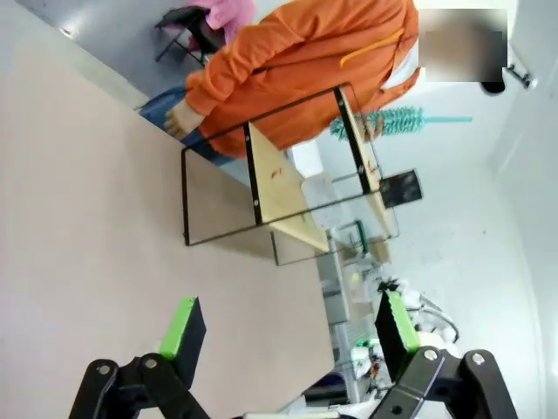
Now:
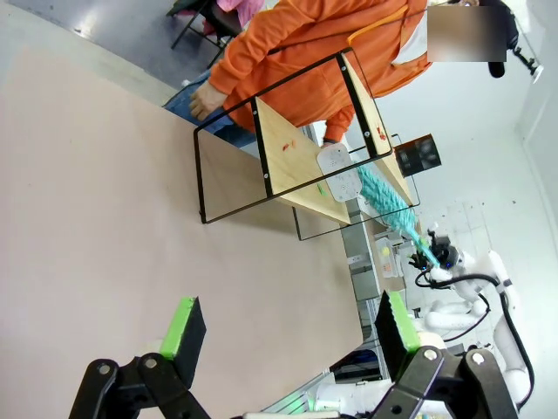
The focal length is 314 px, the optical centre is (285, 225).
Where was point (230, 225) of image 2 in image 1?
[213, 248]
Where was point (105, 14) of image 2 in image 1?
[94, 18]
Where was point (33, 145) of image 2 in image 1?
[21, 151]
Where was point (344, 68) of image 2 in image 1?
[342, 103]
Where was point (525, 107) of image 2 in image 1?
[499, 140]
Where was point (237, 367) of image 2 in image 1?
[217, 393]
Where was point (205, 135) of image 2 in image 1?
[191, 156]
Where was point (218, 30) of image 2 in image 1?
[203, 47]
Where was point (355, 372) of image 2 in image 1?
[322, 394]
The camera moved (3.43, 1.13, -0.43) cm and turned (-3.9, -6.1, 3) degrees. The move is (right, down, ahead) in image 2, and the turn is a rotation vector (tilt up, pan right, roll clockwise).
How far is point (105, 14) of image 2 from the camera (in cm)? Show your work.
Same point in image 1: (94, 18)
Lens distortion: too large to triangulate
Depth: about 128.1 cm
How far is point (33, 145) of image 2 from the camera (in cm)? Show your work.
Same point in image 1: (21, 151)
Lens distortion: too large to triangulate
Depth: about 29.9 cm
